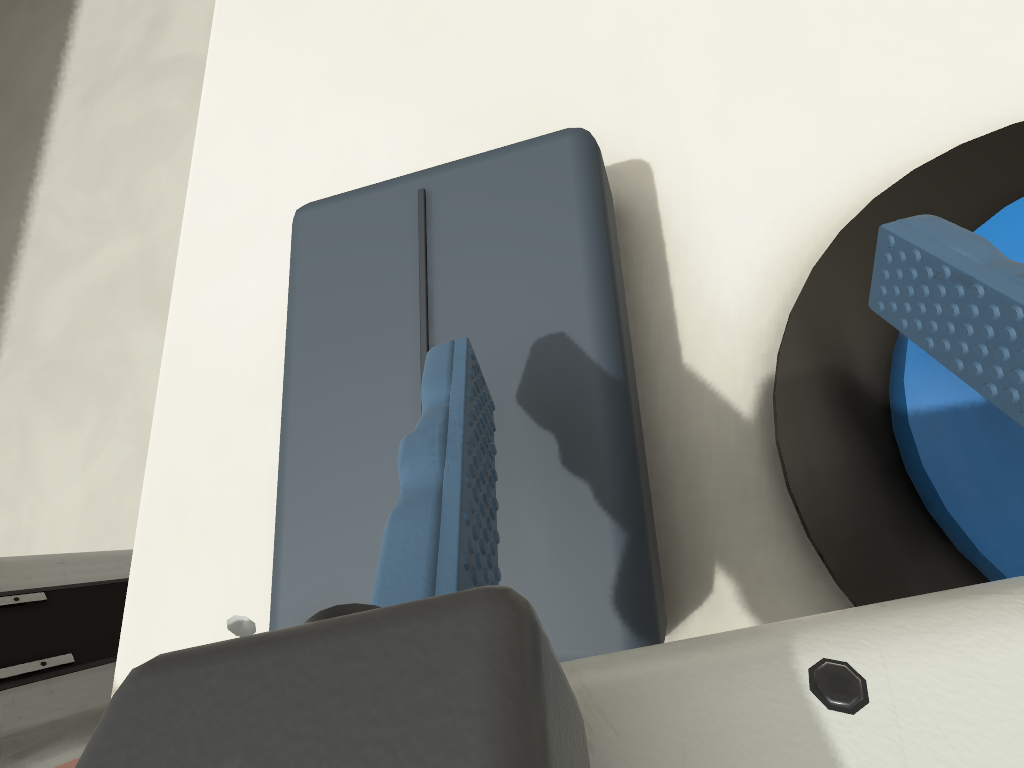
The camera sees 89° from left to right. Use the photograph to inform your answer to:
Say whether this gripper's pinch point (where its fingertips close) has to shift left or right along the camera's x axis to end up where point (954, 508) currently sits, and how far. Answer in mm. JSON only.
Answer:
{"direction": "right", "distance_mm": 118}

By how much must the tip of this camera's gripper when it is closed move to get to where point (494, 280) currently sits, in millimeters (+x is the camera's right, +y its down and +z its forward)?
(1, -31, 40)

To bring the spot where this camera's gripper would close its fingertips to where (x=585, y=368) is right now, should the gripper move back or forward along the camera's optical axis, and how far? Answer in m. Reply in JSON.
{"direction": "forward", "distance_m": 0.022}

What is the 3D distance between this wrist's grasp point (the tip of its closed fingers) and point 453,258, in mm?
63

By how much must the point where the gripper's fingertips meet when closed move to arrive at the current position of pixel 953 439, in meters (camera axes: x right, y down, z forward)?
(0.119, 0.018, -0.004)

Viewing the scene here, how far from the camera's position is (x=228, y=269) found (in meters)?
0.290

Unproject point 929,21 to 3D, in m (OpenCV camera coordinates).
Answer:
(0.159, -0.138, 0.200)

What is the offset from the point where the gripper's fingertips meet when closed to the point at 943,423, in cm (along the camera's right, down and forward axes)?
(11.8, 1.4, -0.2)

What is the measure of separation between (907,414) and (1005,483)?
2.5cm

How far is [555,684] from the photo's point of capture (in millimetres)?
36

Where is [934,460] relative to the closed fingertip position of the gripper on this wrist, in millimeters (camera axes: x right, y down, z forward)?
(116, 24, -2)

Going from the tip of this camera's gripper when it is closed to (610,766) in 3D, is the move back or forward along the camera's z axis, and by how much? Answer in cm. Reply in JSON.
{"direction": "back", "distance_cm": 9.3}

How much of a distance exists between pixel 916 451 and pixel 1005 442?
17 mm

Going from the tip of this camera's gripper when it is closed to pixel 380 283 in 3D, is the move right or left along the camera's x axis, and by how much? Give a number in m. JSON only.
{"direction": "left", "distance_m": 0.041}

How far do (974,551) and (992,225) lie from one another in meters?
0.087

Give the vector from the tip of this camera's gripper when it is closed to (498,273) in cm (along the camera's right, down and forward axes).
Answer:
(0.3, -3.3, 4.0)

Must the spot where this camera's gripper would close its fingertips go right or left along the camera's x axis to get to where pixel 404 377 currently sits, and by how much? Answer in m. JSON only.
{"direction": "left", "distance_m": 0.029}

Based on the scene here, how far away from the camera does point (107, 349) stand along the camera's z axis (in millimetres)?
1488

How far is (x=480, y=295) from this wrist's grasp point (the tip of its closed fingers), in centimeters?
4.8

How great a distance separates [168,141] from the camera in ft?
5.331
